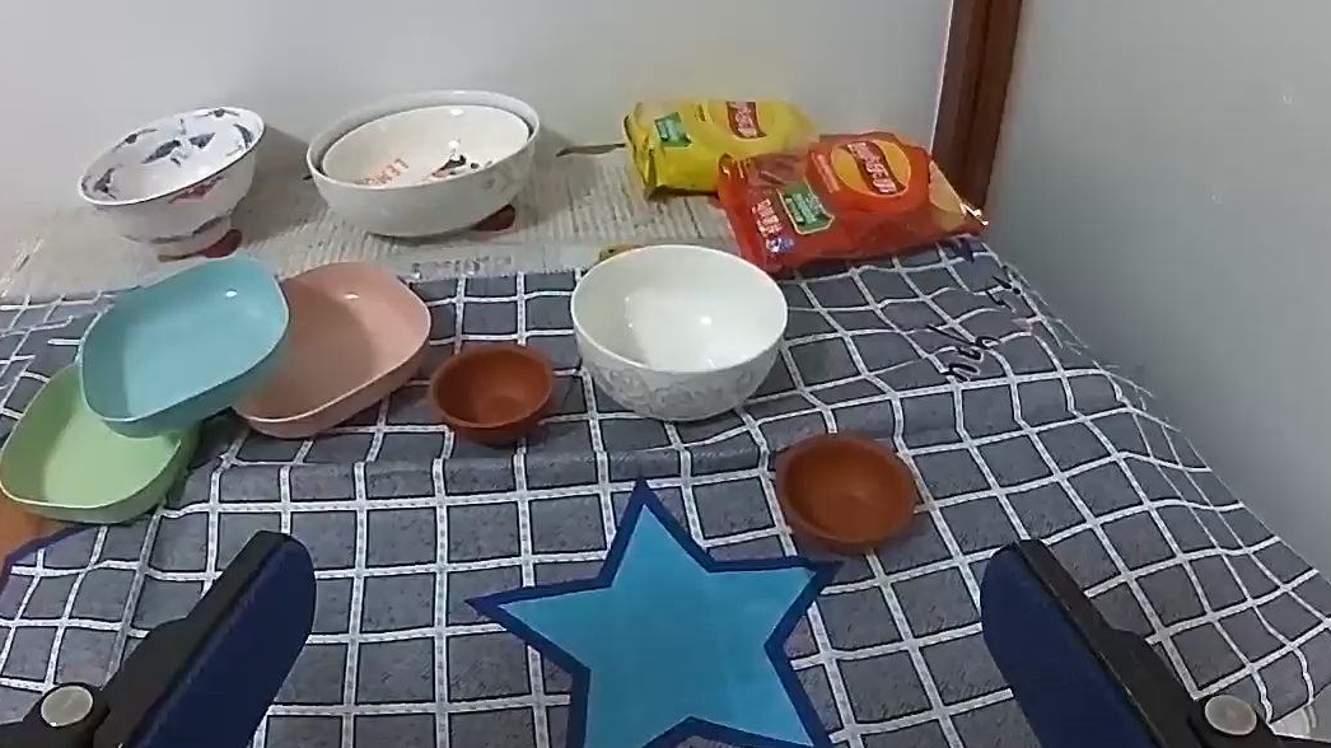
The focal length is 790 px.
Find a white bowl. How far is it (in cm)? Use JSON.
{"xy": [680, 326], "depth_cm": 48.3}
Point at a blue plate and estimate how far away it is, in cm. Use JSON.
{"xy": [185, 342], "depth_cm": 44.6}
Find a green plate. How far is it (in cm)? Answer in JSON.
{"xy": [64, 463], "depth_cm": 39.5}
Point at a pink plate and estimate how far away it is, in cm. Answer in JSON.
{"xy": [354, 319], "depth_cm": 50.5}
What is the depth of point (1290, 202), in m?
0.396
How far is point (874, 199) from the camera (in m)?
0.561
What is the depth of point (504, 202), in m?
0.601
